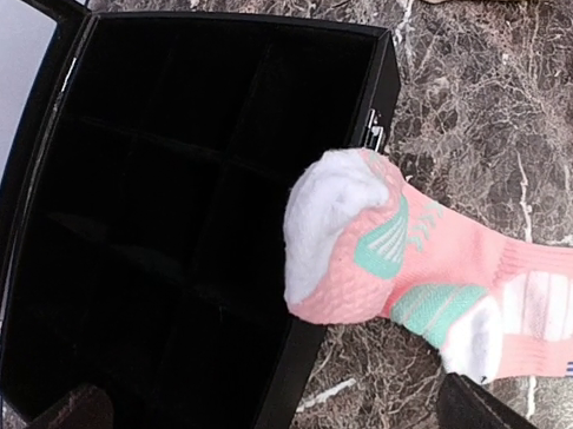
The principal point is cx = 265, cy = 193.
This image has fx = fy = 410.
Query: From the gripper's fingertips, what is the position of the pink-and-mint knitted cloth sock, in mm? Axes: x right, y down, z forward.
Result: (144, 15, 116)
